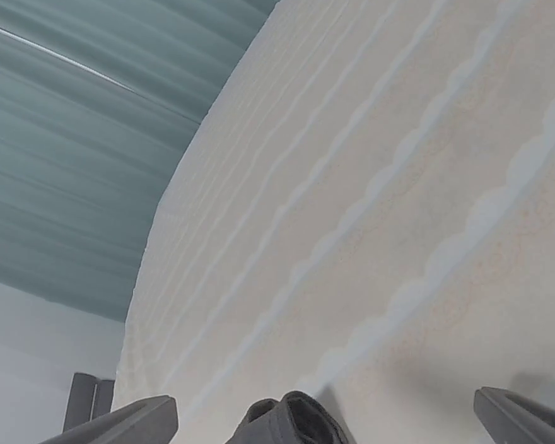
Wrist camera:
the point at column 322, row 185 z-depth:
25.5 cm
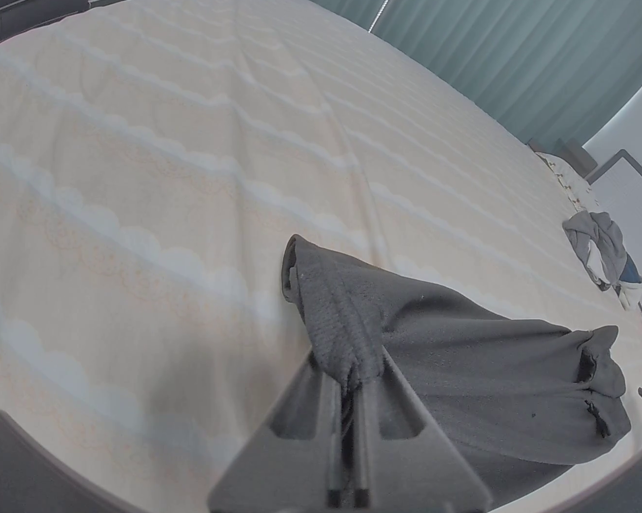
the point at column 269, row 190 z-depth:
17.9 cm
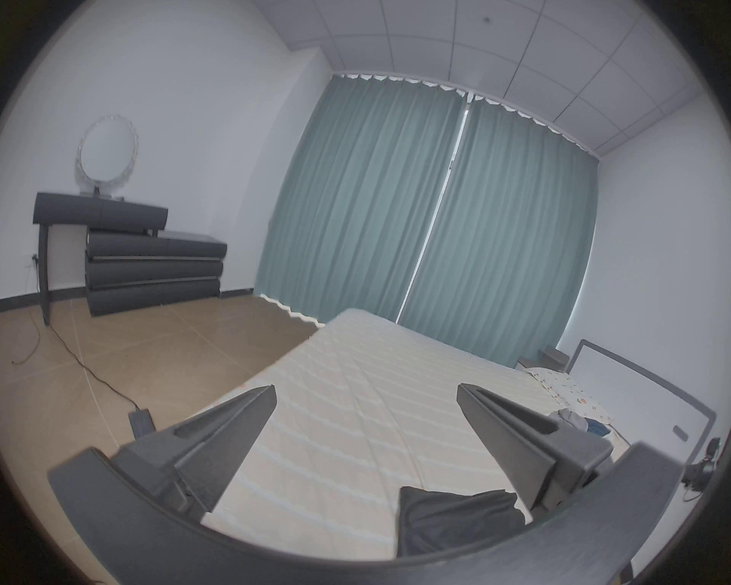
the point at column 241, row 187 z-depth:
153.9 cm
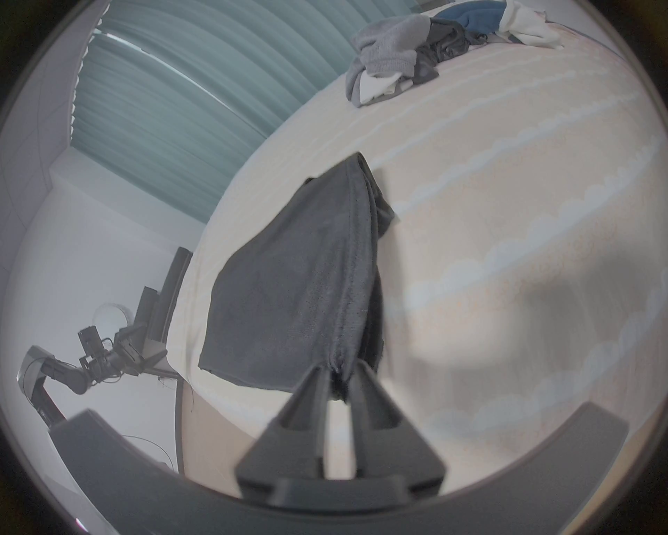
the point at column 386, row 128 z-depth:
19.7 cm
